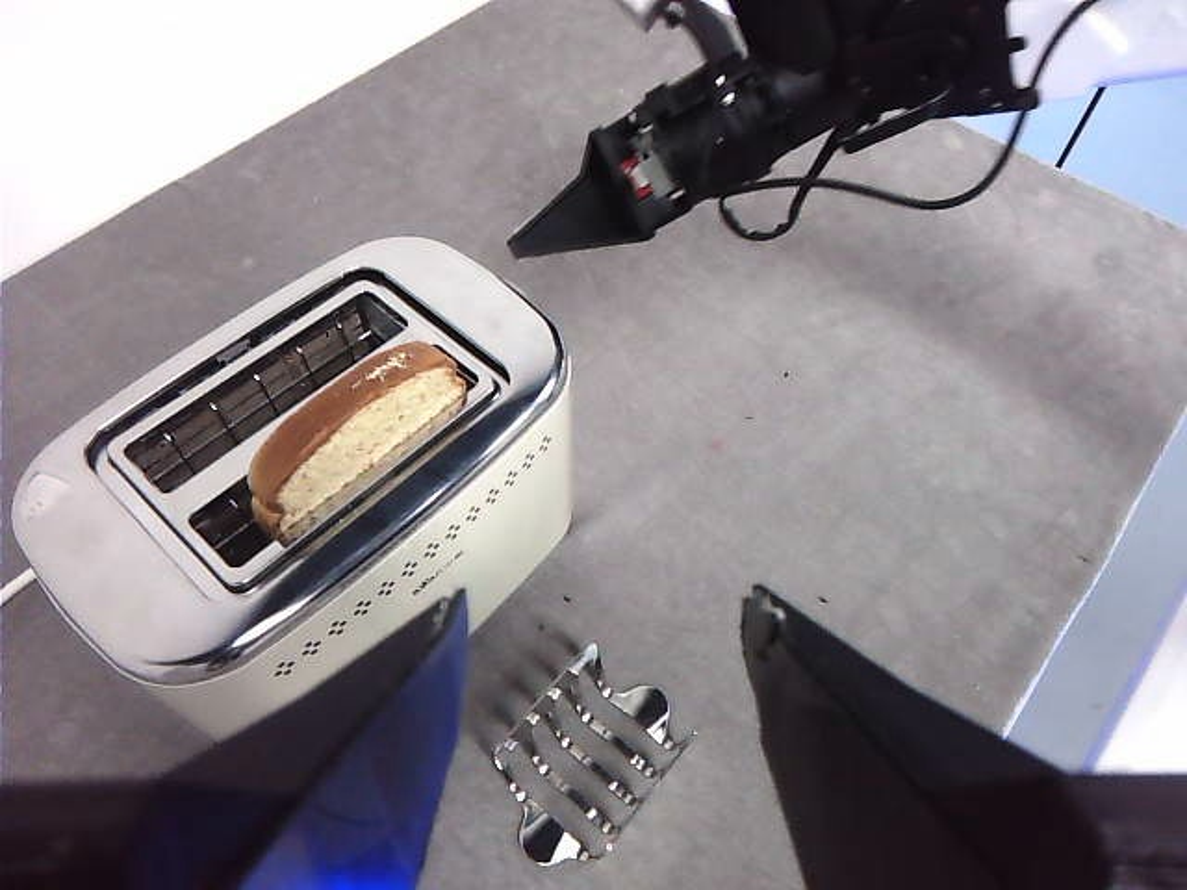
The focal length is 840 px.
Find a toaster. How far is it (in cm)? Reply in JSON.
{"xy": [229, 622], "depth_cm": 34.4}
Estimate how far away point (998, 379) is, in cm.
65.3
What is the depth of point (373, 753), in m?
0.09
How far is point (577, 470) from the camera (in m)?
0.60
